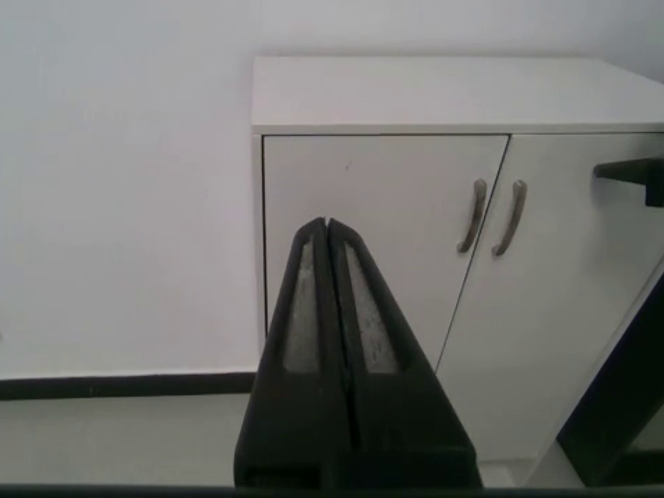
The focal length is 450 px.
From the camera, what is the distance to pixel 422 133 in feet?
1.299

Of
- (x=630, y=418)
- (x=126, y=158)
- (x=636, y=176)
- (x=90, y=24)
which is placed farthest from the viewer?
(x=630, y=418)

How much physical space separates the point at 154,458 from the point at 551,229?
2.490 feet

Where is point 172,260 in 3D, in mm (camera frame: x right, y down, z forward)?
(-261, 19, 726)

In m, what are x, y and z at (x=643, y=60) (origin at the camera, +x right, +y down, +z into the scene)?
(0.415, -0.253, 0.657)

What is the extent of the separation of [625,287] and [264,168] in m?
0.436

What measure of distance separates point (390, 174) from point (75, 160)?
456 millimetres

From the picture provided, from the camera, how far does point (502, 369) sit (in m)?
0.610

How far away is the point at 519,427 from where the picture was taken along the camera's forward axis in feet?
2.288

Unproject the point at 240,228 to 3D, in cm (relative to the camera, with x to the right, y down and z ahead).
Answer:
(-14.4, -3.2, 70.6)

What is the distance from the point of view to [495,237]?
0.477 meters

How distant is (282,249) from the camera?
0.433 m

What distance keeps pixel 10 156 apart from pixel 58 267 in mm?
193

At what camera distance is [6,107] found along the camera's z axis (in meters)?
0.555

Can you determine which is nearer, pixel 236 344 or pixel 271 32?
pixel 271 32

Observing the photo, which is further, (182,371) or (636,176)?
(182,371)

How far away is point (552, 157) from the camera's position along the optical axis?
431mm

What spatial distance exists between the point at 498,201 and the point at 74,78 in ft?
1.705

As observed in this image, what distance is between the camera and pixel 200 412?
0.885 m

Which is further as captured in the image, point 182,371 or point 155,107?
point 182,371

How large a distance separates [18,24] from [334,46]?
378mm

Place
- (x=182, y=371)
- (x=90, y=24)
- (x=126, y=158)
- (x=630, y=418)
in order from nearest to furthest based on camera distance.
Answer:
(x=90, y=24)
(x=126, y=158)
(x=630, y=418)
(x=182, y=371)

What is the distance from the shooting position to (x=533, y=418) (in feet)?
2.257
